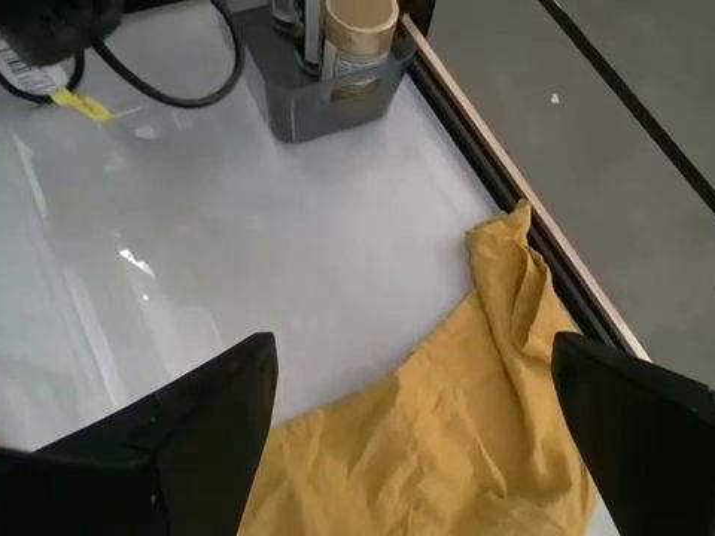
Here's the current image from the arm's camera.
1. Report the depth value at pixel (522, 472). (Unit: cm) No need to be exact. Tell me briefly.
The depth is 35 centimetres.
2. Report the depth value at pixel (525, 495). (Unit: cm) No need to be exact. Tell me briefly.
The depth is 34 centimetres.
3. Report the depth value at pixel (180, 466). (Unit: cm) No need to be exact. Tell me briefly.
The depth is 6 centimetres.
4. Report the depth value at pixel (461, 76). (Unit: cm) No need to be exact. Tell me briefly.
The depth is 169 centimetres.
